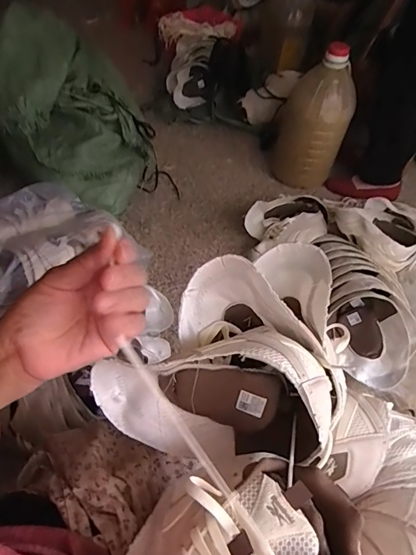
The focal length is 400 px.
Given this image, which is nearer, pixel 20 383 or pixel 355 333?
pixel 20 383

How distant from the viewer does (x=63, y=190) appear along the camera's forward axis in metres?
0.966

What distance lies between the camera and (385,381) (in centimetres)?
90.8

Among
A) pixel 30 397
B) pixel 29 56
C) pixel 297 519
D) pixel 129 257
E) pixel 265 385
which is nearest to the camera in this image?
pixel 129 257

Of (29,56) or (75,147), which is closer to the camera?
(29,56)

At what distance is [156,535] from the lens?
12.14 inches

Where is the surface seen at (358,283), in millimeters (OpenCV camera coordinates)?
(345, 18, 955)

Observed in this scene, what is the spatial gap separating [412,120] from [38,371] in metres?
1.202

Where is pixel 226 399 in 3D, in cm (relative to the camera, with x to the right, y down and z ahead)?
(1.8, 11.9, 38.1)

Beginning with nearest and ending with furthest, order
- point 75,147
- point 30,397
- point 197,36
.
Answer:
point 30,397 → point 75,147 → point 197,36

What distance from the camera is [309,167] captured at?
133.9 centimetres

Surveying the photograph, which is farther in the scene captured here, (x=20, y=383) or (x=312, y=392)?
(x=312, y=392)

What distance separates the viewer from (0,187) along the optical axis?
1.221 meters

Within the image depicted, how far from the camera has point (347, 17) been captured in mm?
1822

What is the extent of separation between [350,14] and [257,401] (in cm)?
194.6

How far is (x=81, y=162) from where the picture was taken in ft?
3.351

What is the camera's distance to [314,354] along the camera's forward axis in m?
0.358

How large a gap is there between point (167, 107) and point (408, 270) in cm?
101.3

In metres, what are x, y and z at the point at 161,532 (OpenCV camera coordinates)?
(-0.038, 0.209, 0.308)

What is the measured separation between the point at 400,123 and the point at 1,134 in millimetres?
1041

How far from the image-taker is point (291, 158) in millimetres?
1336

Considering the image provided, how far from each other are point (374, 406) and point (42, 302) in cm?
37.4

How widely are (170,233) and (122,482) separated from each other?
0.877 meters
